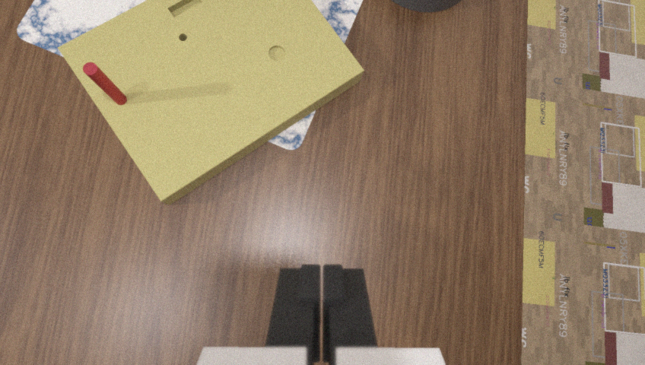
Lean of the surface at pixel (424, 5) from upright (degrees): 0
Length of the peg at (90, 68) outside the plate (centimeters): 5.1
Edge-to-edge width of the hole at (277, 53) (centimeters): 1.3
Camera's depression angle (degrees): 78
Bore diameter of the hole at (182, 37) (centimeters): 0.6
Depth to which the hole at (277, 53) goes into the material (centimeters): 0.3
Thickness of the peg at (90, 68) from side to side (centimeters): 0.9
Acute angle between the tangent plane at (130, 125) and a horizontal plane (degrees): 0
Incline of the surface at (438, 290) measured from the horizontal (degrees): 0
